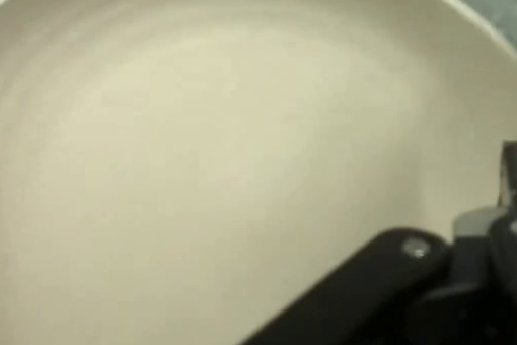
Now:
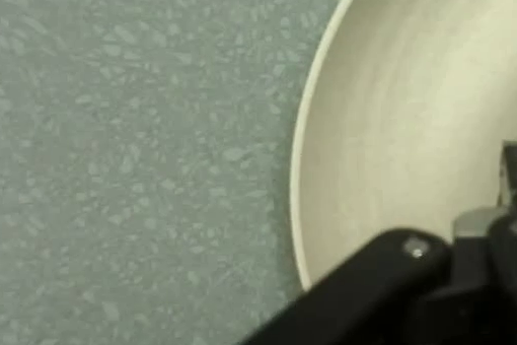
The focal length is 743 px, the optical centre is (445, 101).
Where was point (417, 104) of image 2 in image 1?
[43, 121]
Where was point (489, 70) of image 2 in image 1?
[116, 112]
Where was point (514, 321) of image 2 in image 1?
on the gripper
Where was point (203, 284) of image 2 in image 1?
out of view
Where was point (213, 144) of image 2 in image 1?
out of view
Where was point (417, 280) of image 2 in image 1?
on the gripper
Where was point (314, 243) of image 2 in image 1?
out of view
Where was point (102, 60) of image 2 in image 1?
out of view
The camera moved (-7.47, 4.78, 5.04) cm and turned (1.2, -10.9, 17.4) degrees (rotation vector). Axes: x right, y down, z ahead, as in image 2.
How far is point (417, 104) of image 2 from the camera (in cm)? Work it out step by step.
In image 1: (43, 121)
Lens distortion: small
With the camera's turn undone = (43, 121) rotated by (-1.2, 10.9, -17.4) degrees = (232, 225)
Disparity in x = 232 − 417 = -185 px
Pixels from centre = 232 − 445 = -213 px
Depth = (focal length × move right − pixels from centre × move ahead) / disparity = (743 × (-7.47) − (-213) × 5.04) / (-185) = (-5550.21 − (-1073.52)) / (-185) = -4476.69 / (-185) = 24.2 cm
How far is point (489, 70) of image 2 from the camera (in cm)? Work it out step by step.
In image 1: (116, 112)
Lens distortion: small
With the camera's turn undone = (116, 112) rotated by (-1.2, 10.9, -17.4) degrees = (290, 198)
Disparity in x = 290 − 489 = -199 px
Pixels from centre = 290 − 445 = -155 px
Depth = (focal length × move right − pixels from centre × move ahead) / disparity = (743 × (-7.47) − (-155) × 5.04) / (-199) = (-5550.21 − (-781.2)) / (-199) = -4769.01 / (-199) = 24.0 cm
